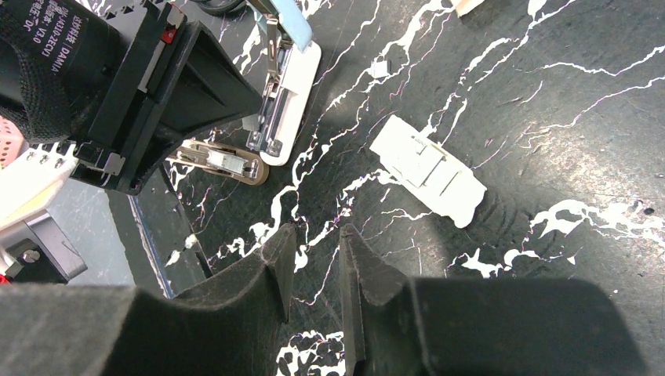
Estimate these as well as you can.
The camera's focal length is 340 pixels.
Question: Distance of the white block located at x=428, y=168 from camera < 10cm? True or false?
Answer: False

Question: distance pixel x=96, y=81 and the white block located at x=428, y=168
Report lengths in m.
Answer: 0.181m

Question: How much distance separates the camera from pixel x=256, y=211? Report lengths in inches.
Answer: 12.1in

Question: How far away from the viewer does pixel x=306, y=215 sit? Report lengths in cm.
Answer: 27.6cm

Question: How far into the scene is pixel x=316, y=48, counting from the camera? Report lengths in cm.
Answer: 27.1cm

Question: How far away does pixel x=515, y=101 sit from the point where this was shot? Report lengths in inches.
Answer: 7.7in

